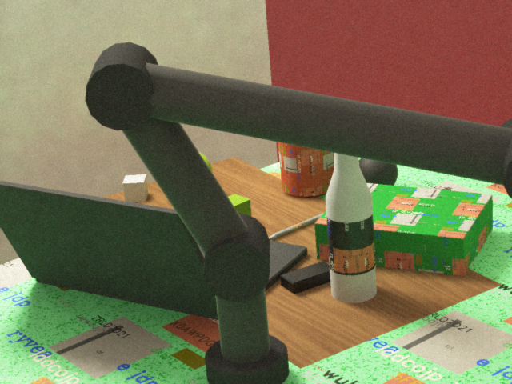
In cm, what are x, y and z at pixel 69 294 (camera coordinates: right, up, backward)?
(-25.7, -14.0, -179.6)

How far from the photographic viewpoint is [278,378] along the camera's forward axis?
1.515m

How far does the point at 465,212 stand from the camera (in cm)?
180.4

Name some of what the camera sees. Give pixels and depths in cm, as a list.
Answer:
- box [423, 229]: 176.4 cm
- bottle [350, 233]: 166.6 cm

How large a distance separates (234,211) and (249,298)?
0.099m

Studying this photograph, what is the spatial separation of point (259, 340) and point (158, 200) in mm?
615

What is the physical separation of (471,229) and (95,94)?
62.1cm

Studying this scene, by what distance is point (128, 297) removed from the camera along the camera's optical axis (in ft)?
5.750

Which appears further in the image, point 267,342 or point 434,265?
point 434,265

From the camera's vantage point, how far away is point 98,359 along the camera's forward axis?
63.77 inches

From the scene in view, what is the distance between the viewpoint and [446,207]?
5.987ft

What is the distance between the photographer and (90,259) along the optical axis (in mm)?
1719

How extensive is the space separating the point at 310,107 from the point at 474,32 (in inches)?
177.03

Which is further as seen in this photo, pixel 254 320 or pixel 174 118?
pixel 254 320

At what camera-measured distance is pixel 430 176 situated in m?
2.085

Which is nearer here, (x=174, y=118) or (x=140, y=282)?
(x=174, y=118)

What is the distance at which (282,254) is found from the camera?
1829 mm

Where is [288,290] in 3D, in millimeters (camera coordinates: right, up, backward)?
(43, -131, -1750)
